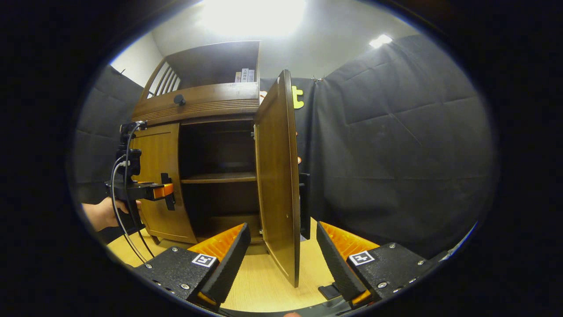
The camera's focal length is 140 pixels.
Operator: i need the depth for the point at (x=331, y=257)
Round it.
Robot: approximately 8 cm
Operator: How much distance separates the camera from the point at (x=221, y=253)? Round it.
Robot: approximately 8 cm
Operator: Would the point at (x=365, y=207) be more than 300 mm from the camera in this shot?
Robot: yes
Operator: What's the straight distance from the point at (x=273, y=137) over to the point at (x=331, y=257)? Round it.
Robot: approximately 23 cm
